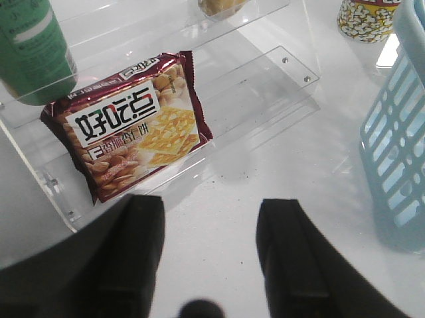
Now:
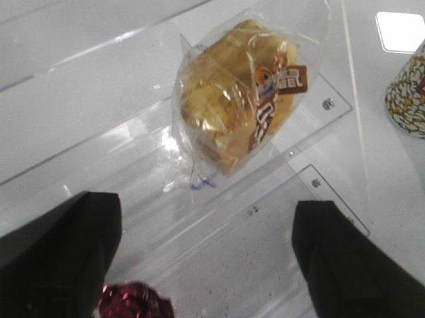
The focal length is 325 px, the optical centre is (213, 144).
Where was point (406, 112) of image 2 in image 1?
[348, 21]
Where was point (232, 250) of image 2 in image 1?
[229, 100]
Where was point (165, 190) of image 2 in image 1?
hidden
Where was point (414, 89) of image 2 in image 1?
[350, 0]
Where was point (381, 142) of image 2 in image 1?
[333, 44]
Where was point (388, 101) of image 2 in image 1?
[338, 19]
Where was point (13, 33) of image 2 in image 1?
out of view
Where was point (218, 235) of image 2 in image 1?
[219, 93]
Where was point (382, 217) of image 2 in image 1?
[332, 83]
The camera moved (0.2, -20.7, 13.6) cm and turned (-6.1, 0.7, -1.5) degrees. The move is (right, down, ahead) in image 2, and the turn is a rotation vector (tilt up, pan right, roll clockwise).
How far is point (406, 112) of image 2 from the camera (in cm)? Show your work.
Same point in image 1: (348, 21)
Lens distortion: small
Corrected for the turn = (348, 21) rotated by (6.1, -0.7, 1.5) degrees = (353, -16)
Shift in y = -16 - 112 = -128 px
Pixels from centre = -16 - 144 = -160 px
Depth = (focal length · move down - pixels from centre · move ahead) / shift = (325 · (-20.7) - (-160) · 13.6) / (-128) = (-6727.5 - (-2176)) / (-128) = -4551.5 / (-128) = 35.6 cm
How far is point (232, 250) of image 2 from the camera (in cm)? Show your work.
Same point in image 1: (229, 100)
Lens distortion: small
Corrected for the turn = (229, 100) rotated by (6.1, -0.7, 1.5) degrees = (227, 65)
Shift in y = 65 - 250 = -185 px
Pixels from centre = 65 - 144 = -79 px
Depth = (focal length · move down - pixels from centre · move ahead) / shift = (325 · (-20.7) - (-79) · 13.6) / (-185) = (-6727.5 - (-1074.4)) / (-185) = -5653.1 / (-185) = 30.6 cm
